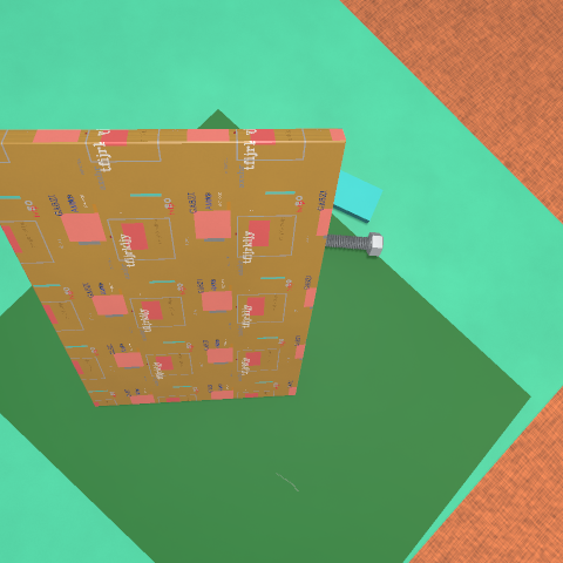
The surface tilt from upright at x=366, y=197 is 90°.
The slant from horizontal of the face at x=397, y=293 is 0°.
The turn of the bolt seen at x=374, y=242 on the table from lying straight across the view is 3°.
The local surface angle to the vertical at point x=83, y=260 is 32°.
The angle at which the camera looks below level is 80°.
